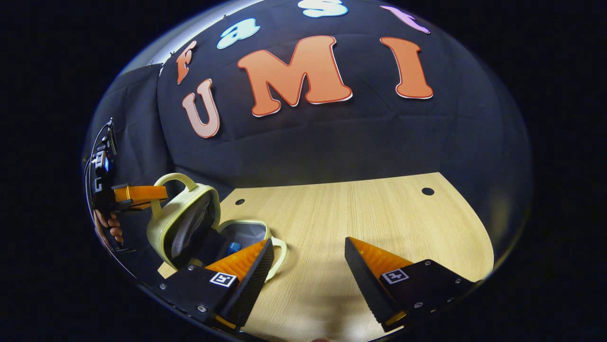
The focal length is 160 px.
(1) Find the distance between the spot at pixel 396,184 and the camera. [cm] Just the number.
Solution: 55
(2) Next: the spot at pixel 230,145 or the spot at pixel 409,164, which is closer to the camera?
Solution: spot at pixel 409,164
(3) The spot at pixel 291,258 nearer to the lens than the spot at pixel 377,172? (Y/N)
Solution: Y
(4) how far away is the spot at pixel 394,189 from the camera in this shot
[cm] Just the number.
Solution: 53
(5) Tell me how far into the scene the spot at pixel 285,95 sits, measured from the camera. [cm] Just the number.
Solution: 45
